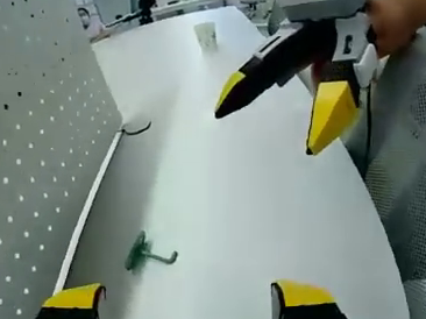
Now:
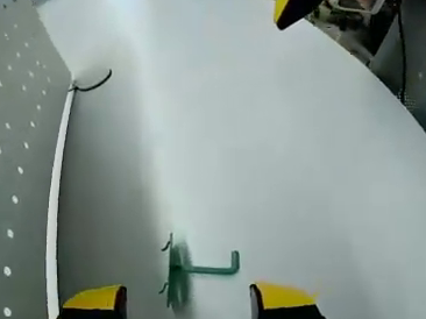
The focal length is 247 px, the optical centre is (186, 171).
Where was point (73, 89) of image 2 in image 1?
[121, 130]
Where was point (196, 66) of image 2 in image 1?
[205, 131]
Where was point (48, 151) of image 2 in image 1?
[93, 171]
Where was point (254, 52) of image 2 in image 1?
[251, 125]
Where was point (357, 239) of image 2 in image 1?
[259, 267]
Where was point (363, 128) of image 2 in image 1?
[306, 193]
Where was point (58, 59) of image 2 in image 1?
[114, 107]
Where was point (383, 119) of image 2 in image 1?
[331, 187]
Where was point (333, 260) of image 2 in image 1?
[235, 275]
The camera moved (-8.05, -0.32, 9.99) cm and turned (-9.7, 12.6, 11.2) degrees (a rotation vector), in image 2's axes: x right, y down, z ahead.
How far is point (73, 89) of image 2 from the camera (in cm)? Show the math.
Same point in image 1: (121, 130)
Lens distortion: too large to triangulate
Estimated depth ~ 29.3 cm
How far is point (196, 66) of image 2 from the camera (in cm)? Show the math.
Same point in image 1: (205, 131)
Lens distortion: too large to triangulate
Estimated depth ~ 25.9 cm
